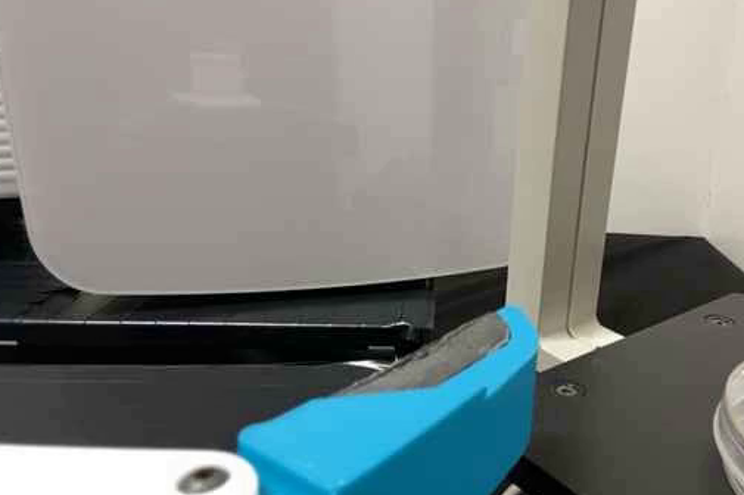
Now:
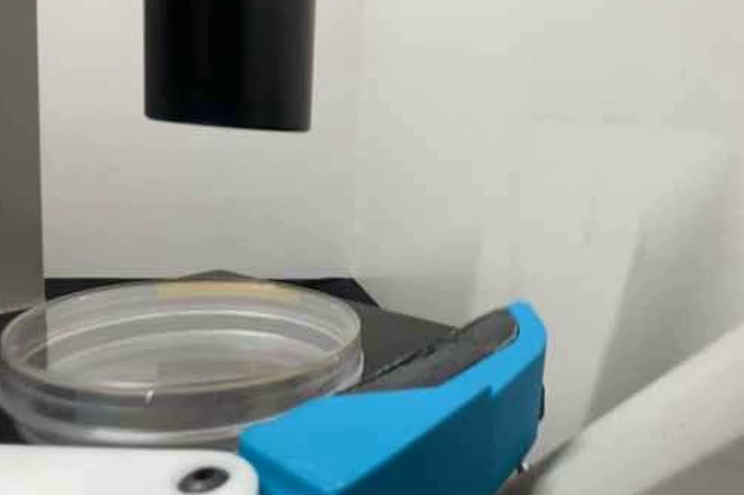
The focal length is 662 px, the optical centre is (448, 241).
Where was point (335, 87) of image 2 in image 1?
[704, 106]
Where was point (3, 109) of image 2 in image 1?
[587, 195]
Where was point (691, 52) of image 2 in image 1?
out of view
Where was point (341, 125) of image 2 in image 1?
[705, 145]
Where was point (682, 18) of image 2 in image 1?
out of view
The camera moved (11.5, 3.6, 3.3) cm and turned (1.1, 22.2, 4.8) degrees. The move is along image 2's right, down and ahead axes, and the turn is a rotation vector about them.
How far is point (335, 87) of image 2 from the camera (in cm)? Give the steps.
In image 1: (704, 106)
Lens distortion: small
With the camera's turn undone = (704, 106) rotated by (-1.1, -22.2, -4.8) degrees = (425, 118)
Shift in x = 425 - 335 = 90 px
Pixels from centre = 425 - 448 = -23 px
Depth = (focal length * move right - pixels from centre * move ahead) / shift = (662 * 11.5 - (-23) * 3.3) / 90 = (7613 - (-75.9)) / 90 = 7688.9 / 90 = 85.4 cm
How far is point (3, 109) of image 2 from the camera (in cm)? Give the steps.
In image 1: (587, 195)
Lens distortion: small
With the camera's turn undone = (587, 195) rotated by (-1.1, -22.2, -4.8) degrees = (324, 207)
Shift in x = 324 - 3 = 321 px
Pixels from centre = 324 - 448 = -124 px
Depth = (focal length * move right - pixels from centre * move ahead) / shift = (662 * 11.5 - (-124) * 3.3) / 321 = (7613 - (-409.2)) / 321 = 8022.2 / 321 = 25.0 cm
